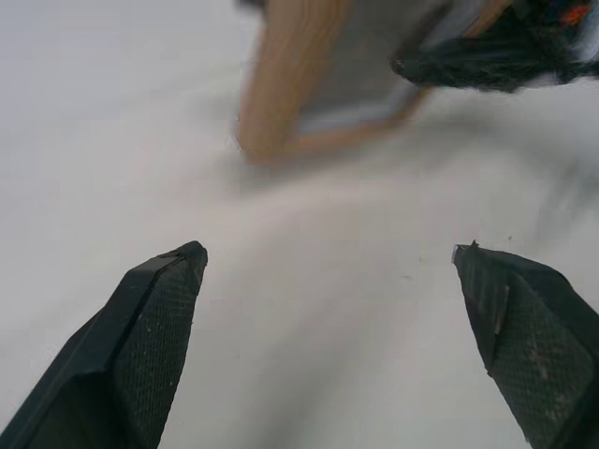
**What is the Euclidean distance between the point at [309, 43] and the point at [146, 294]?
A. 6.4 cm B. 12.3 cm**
B

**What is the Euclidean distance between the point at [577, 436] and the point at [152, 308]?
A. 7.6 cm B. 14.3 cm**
A

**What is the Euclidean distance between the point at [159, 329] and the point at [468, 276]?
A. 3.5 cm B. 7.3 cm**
B

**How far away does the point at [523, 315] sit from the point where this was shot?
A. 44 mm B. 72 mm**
B

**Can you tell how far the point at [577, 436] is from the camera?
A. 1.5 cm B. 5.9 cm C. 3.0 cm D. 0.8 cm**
B

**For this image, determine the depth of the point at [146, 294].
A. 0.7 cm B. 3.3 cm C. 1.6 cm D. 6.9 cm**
D

